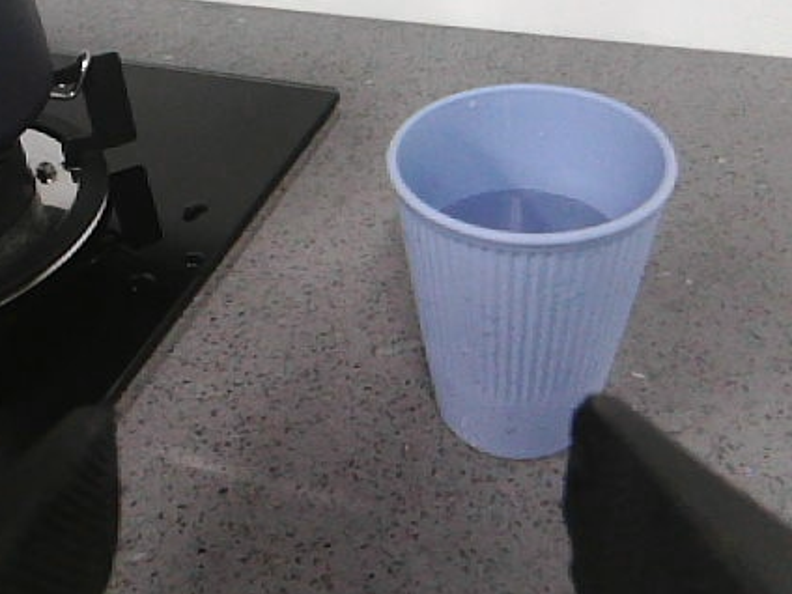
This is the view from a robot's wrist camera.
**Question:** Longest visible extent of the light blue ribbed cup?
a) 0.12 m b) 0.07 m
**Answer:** a) 0.12 m

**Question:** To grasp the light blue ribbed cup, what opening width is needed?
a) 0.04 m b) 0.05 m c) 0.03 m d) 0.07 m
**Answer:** d) 0.07 m

